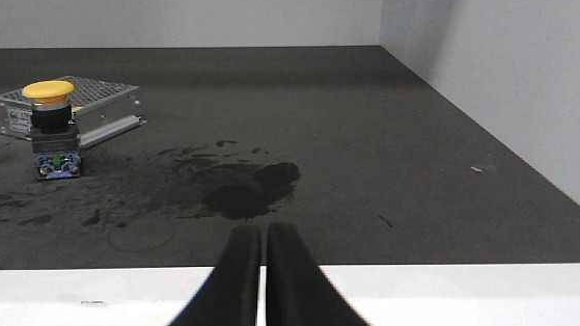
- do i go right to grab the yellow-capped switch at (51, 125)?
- no
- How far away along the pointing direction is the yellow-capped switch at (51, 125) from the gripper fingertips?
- It's 11.4 in.
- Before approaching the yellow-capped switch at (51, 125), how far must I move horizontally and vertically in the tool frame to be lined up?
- It's 6.6 in left and 2.8 in down in the gripper's frame.
